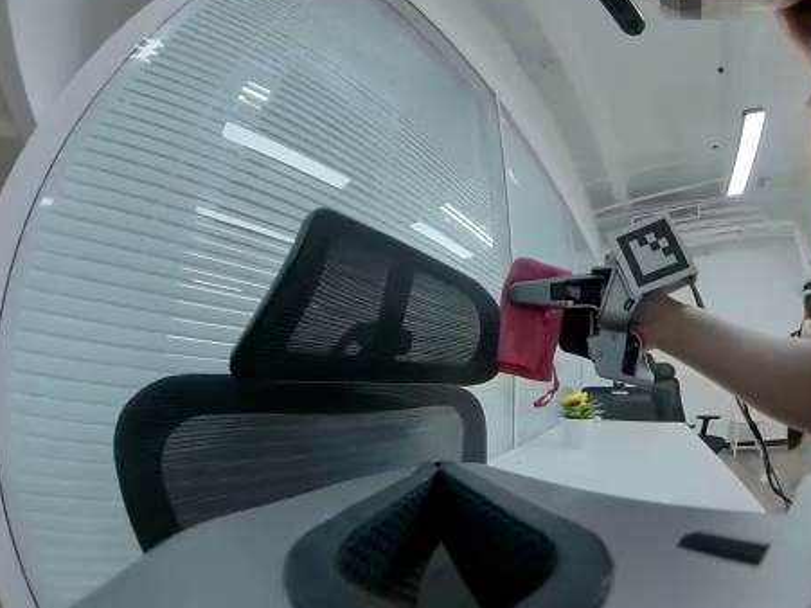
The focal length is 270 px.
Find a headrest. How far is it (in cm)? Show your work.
Position in the image: (365, 317)
Opposite edges: (363, 381), (368, 228)
Apparent size = √((368 - 363)² + (381 - 228)²) = 153 px
Actual size ≈ 16.9 cm
Depth = focal length × actual size / apparent size = 270 × 16.9 / 153 = 29.8 cm
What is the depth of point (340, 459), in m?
0.299
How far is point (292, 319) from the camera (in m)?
0.198
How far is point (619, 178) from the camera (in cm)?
265.7
